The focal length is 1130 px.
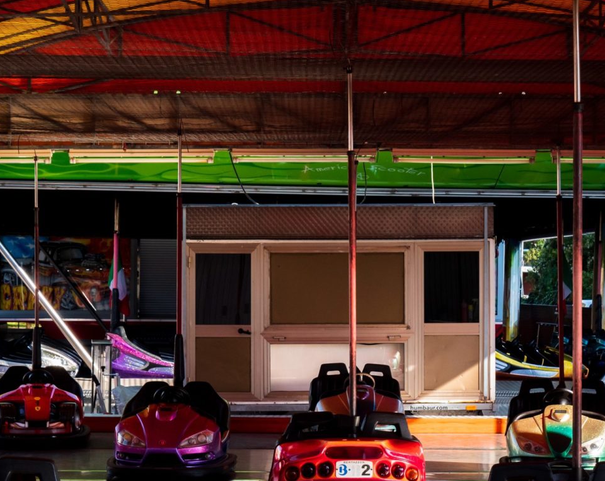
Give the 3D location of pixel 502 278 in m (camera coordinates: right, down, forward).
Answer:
(4.66, 0.88, 26.19)

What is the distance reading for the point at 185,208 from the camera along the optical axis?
41.9ft

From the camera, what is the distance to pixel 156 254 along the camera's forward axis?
84.8ft

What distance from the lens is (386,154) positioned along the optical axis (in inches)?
687

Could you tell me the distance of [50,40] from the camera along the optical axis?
9916mm

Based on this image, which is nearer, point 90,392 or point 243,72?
point 243,72

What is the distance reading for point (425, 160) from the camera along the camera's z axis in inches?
549

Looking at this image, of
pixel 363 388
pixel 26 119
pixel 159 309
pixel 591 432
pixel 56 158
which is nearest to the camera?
pixel 591 432

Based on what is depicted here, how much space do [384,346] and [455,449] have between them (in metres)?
2.54

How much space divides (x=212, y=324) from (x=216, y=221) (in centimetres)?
118

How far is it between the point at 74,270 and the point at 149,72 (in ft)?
56.3

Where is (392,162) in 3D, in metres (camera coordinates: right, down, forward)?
(1.39, -1.20, 17.49)

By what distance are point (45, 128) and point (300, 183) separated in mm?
6493

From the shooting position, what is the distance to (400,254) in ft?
41.8

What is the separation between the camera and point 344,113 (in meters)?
10.9

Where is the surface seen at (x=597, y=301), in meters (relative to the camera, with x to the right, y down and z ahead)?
(5.77, 1.18, 21.94)

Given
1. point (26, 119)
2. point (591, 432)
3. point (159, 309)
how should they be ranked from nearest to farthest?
point (591, 432) → point (26, 119) → point (159, 309)

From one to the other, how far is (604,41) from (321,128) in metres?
3.26

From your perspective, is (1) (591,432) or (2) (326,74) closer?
(1) (591,432)

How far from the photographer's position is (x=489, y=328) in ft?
40.2

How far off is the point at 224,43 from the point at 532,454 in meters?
5.67

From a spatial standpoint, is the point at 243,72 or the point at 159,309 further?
the point at 159,309

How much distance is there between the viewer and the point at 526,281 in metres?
43.4
